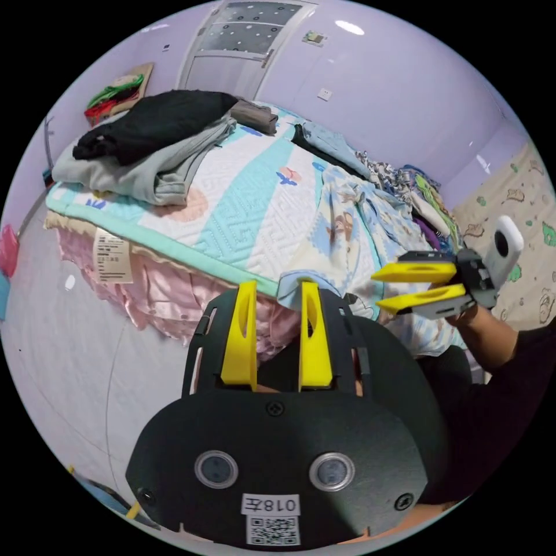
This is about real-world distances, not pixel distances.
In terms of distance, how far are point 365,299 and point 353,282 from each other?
4.6 centimetres

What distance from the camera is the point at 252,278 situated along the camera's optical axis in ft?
0.703

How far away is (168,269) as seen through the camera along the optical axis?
0.689 feet

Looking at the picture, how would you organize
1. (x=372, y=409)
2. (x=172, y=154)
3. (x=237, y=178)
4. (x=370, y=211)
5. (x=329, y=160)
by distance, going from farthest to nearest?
(x=329, y=160), (x=370, y=211), (x=237, y=178), (x=172, y=154), (x=372, y=409)

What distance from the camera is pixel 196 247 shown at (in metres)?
0.186

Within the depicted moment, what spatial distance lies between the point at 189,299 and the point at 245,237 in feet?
0.465

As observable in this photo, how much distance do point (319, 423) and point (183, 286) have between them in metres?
0.251

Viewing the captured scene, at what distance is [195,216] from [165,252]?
0.207 ft

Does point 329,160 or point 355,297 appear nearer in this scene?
point 355,297

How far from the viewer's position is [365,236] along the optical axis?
357 millimetres

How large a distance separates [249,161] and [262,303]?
11.43 inches

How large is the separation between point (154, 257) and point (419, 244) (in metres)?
1.011

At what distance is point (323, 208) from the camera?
0.995 feet

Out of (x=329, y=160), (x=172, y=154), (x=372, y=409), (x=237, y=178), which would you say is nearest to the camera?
(x=372, y=409)

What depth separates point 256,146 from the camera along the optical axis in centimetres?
34.8

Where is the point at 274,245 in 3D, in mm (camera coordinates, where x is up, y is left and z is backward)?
(54, 8, -230)

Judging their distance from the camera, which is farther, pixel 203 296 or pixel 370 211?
pixel 370 211

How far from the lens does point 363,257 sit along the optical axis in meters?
0.307

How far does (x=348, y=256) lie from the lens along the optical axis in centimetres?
27.0

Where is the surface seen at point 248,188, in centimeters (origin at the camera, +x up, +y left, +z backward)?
(15.6, 5.2, -24.1)

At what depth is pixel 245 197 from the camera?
23.2 centimetres

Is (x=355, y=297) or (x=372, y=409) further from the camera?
(x=355, y=297)

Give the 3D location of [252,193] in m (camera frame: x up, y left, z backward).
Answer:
(0.144, 0.045, -0.240)
